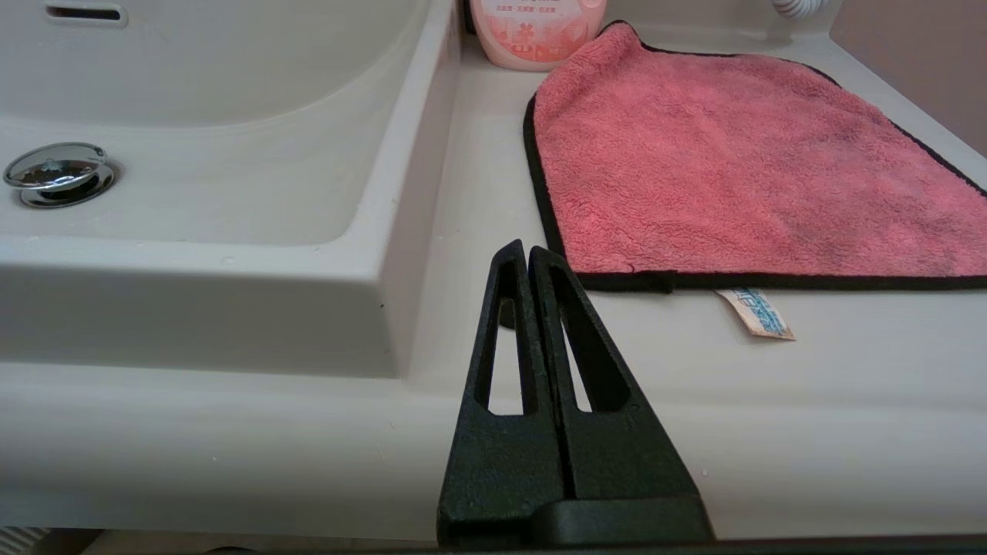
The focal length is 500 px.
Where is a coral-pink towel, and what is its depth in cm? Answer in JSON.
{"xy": [728, 178], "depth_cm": 30.3}
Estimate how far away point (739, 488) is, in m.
0.170
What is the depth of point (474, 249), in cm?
25.7
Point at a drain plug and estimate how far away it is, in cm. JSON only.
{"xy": [59, 174], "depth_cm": 36.8}
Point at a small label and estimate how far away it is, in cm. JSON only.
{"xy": [766, 324], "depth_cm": 21.9}
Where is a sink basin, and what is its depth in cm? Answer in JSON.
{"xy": [262, 106], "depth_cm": 41.7}
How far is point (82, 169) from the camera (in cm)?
37.5
